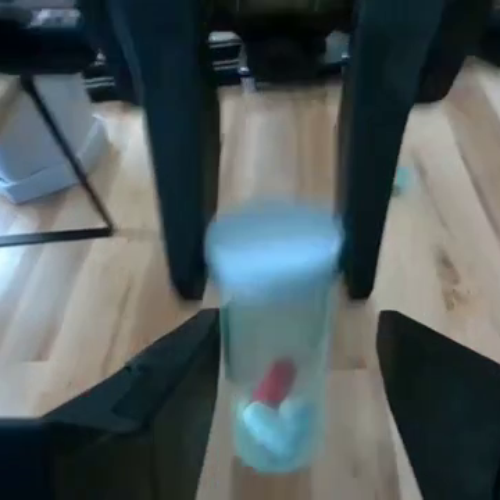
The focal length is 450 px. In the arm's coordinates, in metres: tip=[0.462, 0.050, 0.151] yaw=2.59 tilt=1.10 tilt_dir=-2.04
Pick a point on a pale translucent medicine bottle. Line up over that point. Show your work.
Pale translucent medicine bottle: at (271, 375)
Spot straight below the gripper: (308, 332)
Offset right in the image ≈ -0.009 m
Offset up in the image ≈ -0.012 m
Image right, in the arm's axes = (cos(yaw), sin(yaw)) = (cos(2.59), sin(2.59)) = (-0.852, 0.524)
Image up, in the arm's axes = (-sin(yaw), cos(yaw)) = (-0.524, -0.852)
Move = offset right × image right + offset up × image up = -0.009 × (-0.852, 0.524) + (-0.012) × (-0.524, -0.852) = (0.014, 0.006) m
Target = tip + move = (0.462, 0.050) + (0.014, 0.006) = (0.476, 0.056) m
Distance to move = √(0.014² + 0.006²) = 0.015 m
Lined up before the move (within 0.02 m)? 0.015 < 0.02, so yes
